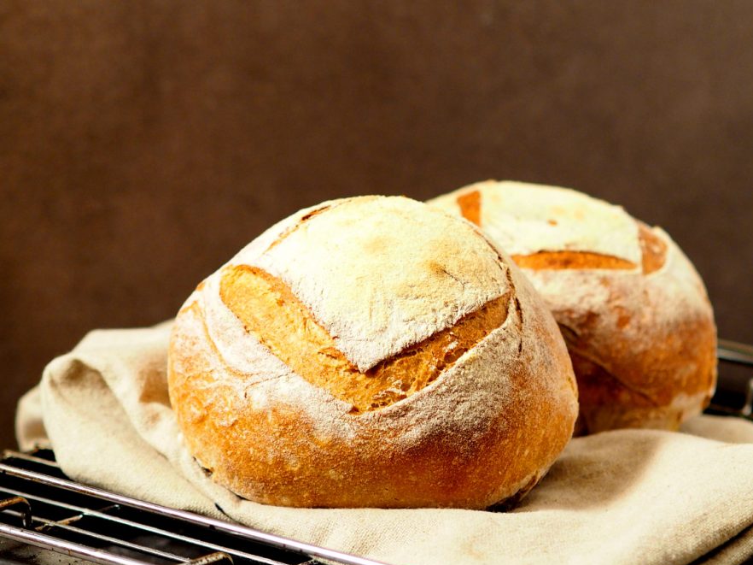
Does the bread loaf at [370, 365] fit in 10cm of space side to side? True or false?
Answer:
False.
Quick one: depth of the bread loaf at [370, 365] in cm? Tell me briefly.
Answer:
68.5cm, roughly.
